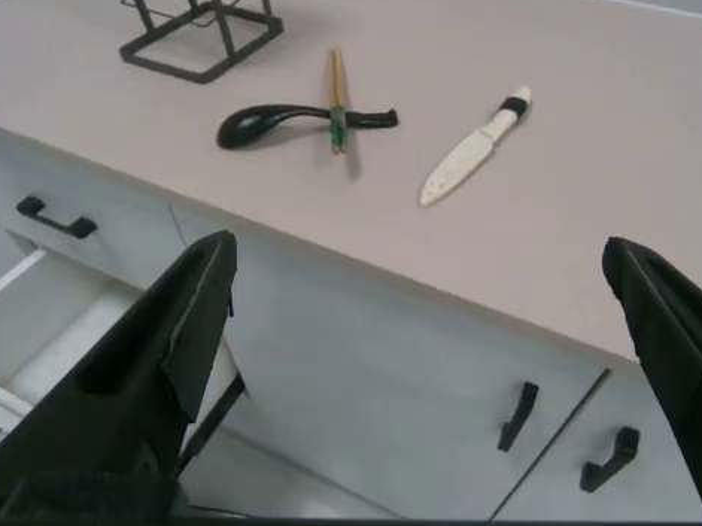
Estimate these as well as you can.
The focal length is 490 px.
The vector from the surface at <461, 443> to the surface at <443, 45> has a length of forty-nine centimetres.
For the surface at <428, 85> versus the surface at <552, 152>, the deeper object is the surface at <428, 85>.
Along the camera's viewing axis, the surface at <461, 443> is fifty-five centimetres out.
